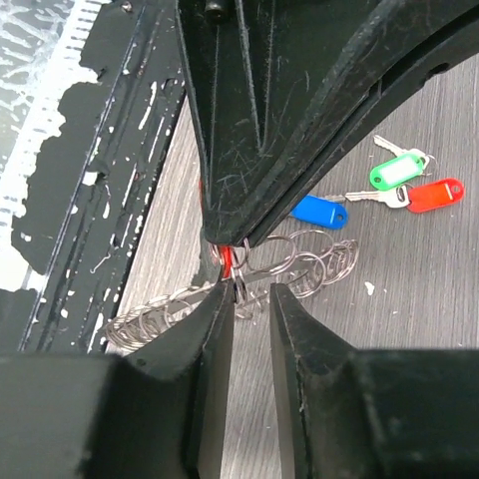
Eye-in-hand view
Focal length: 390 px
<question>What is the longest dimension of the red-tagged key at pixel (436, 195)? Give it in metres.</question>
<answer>Probably 0.046 metres.</answer>
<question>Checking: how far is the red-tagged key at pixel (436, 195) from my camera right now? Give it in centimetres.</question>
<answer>32.7 centimetres, roughly.</answer>
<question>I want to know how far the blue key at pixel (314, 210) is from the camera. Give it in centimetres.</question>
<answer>It's roughly 32.4 centimetres from the lens.</answer>
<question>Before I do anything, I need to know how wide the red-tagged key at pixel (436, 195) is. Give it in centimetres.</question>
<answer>It measures about 2.2 centimetres.</answer>
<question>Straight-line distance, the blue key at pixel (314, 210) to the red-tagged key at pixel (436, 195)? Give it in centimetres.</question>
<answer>Estimated: 10.4 centimetres.</answer>
